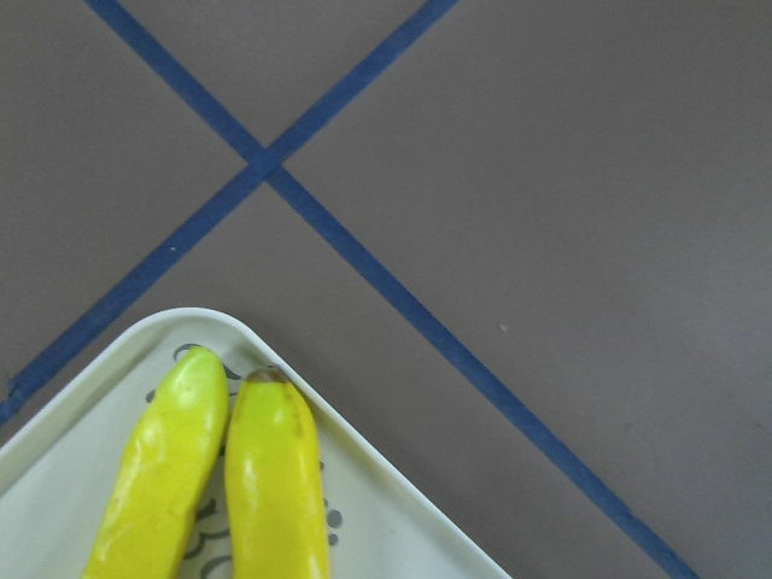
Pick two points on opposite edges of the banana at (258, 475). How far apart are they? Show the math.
Actual span: about 3.7 cm
Opposite edges: (224, 479), (319, 470)
Apparent span = sqrt((319 - 224)^2 + (479 - 470)^2) = 95 px
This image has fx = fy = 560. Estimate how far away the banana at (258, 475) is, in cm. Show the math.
Distance = focal length * actual span / apparent span = 560 * 3.7 / 95 = 21.8 cm
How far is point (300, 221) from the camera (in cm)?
25.9
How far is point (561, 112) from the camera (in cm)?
27.5
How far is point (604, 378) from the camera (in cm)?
27.3
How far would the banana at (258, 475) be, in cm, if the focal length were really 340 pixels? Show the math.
Distance = focal length * actual span / apparent span = 340 * 3.7 / 95 = 13.2 cm
